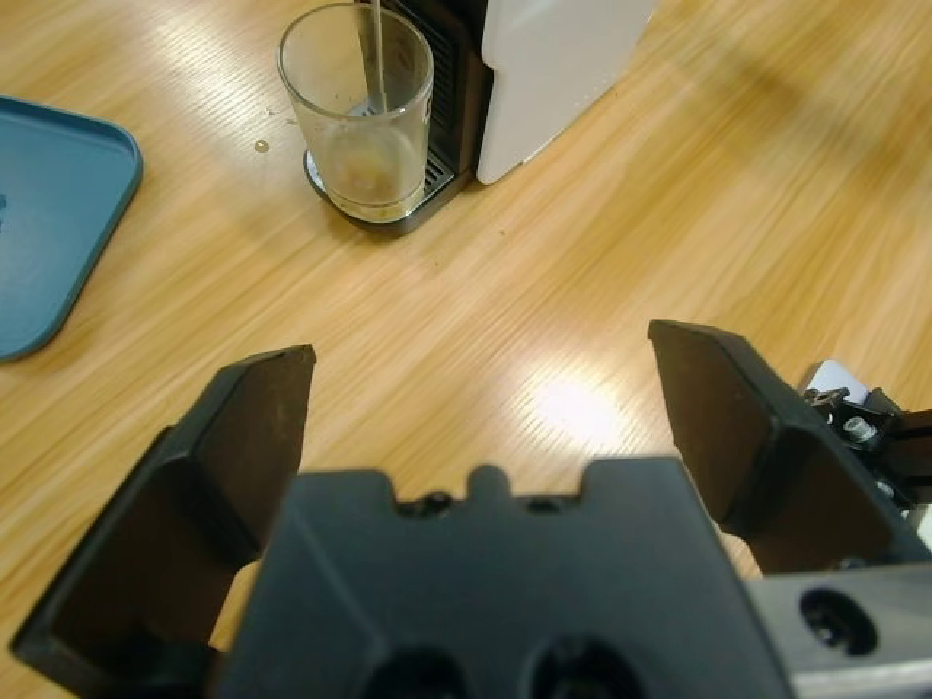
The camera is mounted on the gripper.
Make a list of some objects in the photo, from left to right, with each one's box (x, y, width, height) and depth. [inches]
1. blue tray: [0, 96, 143, 264]; 10.9 in
2. clear glass cup: [278, 3, 156, 220]; 10.7 in
3. black and white coffee machine: [354, 0, 301, 234]; 9.2 in

